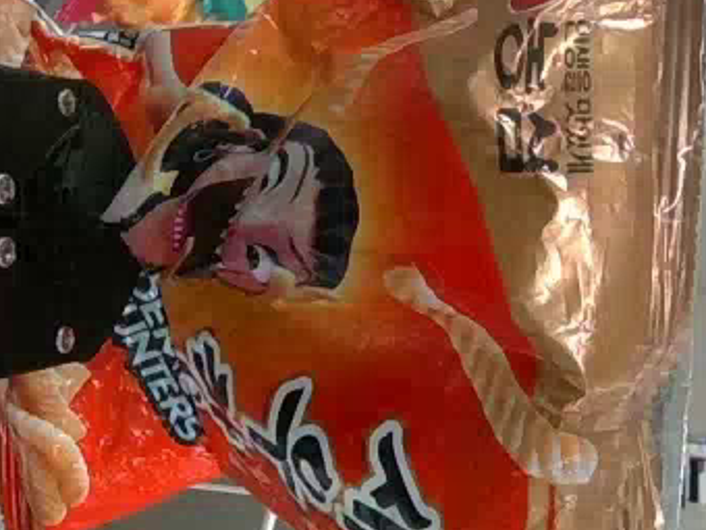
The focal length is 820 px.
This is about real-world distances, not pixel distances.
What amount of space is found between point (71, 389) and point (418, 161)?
0.125 meters

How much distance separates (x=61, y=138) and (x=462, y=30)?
0.074 m

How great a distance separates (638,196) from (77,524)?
0.599ft

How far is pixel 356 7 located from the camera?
0.160 metres

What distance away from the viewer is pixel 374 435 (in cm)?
15.5

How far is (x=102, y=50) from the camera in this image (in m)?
0.219

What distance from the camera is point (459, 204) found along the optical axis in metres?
0.136

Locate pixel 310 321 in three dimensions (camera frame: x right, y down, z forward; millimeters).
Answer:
(-8, 11, 160)

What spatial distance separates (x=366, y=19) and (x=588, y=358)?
0.078m

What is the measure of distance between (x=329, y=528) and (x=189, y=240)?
2.55 inches

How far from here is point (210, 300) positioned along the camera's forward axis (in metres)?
0.178

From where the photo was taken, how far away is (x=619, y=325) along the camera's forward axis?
0.128 m

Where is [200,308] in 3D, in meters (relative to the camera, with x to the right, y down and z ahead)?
(-0.033, 0.009, 0.181)

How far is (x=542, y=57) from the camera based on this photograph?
128 mm

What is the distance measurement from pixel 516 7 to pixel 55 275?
9.2 centimetres

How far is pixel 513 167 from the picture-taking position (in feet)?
0.426

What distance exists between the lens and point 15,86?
13.6 centimetres

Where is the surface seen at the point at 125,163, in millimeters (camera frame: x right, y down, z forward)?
(-47, -21, 174)
